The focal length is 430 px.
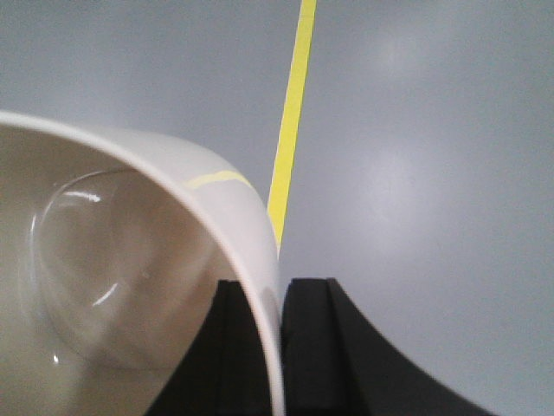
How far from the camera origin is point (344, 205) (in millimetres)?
1220

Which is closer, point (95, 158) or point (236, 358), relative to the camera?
point (236, 358)

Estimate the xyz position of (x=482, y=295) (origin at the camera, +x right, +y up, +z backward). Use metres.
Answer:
(0.614, -0.302, -1.286)

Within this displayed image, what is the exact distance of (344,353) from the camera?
82mm

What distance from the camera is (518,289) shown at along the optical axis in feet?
3.74

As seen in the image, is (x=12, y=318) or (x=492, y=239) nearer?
(x=12, y=318)

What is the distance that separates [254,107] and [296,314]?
52.57 inches

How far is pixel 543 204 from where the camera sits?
1226mm

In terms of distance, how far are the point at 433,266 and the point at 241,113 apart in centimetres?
76.7

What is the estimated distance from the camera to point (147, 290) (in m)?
0.18

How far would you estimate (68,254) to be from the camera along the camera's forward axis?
7.08 inches

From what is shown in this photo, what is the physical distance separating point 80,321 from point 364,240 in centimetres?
104.4

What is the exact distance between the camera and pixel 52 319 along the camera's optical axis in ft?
0.61

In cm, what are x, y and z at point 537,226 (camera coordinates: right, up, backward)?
(73.0, -9.2, -121.0)

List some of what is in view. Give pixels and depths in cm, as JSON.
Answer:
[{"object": "glossy cream-white plastic bin", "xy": [121, 259], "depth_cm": 18.4}]

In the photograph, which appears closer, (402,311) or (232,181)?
(232,181)

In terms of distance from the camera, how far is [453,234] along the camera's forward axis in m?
1.18
